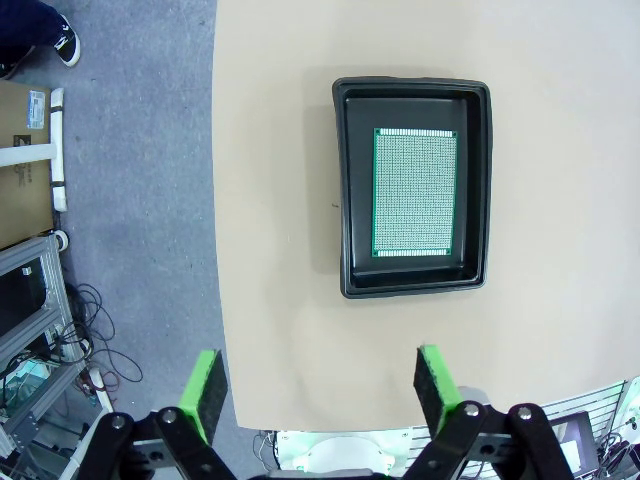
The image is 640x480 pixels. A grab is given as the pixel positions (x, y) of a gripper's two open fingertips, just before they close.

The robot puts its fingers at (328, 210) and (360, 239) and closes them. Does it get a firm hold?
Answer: No

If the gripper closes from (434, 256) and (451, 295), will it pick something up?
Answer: Yes

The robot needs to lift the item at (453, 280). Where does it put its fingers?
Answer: [[452, 185], [494, 184]]

